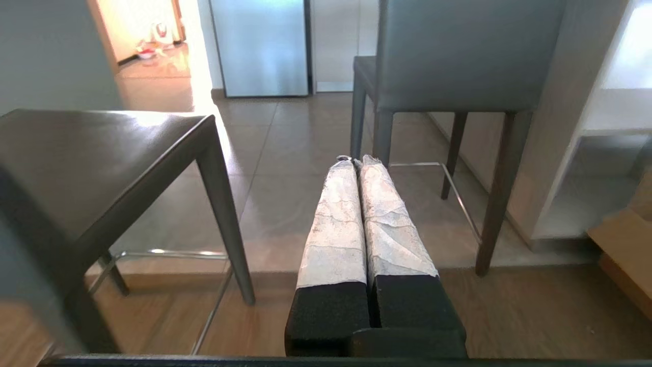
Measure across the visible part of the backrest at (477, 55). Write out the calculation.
Real size: about 36.5 cm
Edge pixels: (377, 55), (551, 55)
Apparent size = 551 - 377 = 174 px
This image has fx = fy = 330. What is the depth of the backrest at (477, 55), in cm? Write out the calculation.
Depth = focal length * real size / apparent size = 330 * 36.5 / 174 = 69.2 cm
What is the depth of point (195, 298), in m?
0.98
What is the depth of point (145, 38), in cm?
379.9
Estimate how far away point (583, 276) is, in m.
1.04
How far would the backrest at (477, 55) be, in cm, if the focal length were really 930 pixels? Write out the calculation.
Depth = focal length * real size / apparent size = 930 * 36.5 / 174 = 195.1 cm
